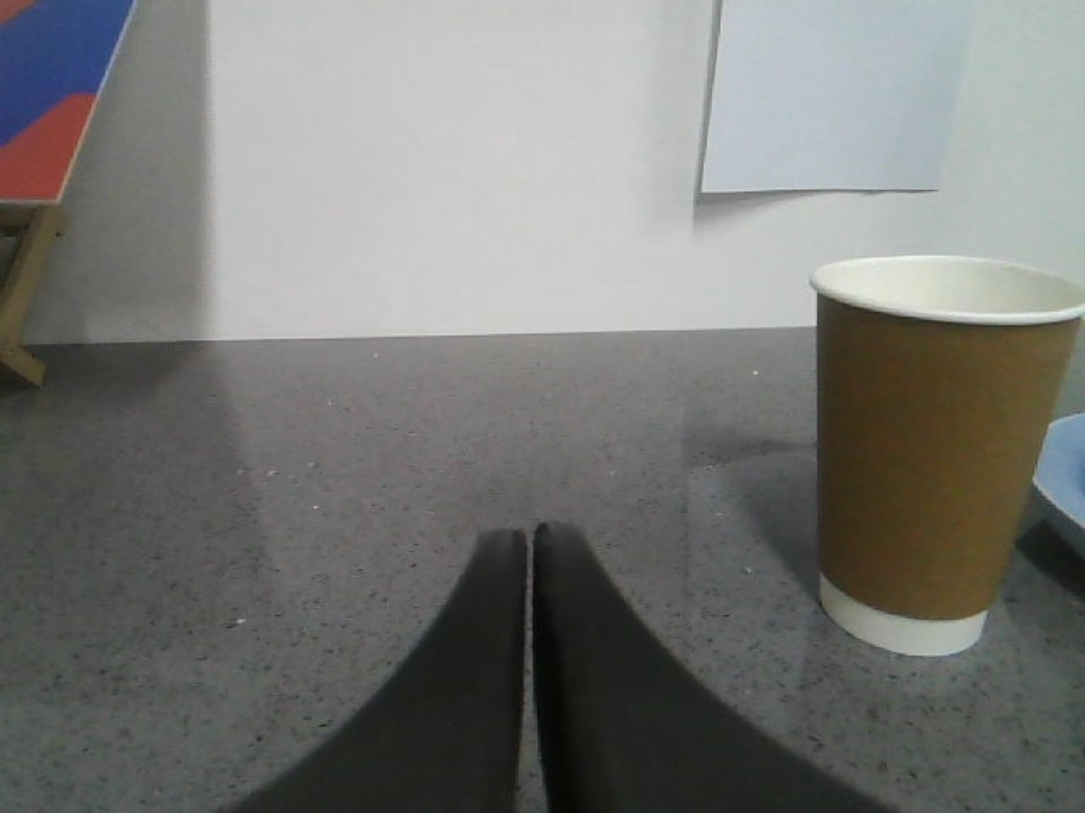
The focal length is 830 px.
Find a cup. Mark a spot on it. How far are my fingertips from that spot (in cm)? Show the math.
Where the fingertips would meet: pixel (527, 577), depth ≈ 12.0 cm
Cup: pixel (931, 458), depth ≈ 27.7 cm
Ahead = object depth - fingertip depth = 27.7 - 12.0 = 15.7 cm
Right of the fingertips ≈ 13.3 cm
Down from the fingertips ≈ -0.1 cm
Total distance = √(ahead² + right² + down²) = √(15.7² + 13.3² + (-0.1)²) = 20.6 cm
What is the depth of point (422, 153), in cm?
65.4
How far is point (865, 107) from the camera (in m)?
0.649
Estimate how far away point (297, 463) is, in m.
0.468
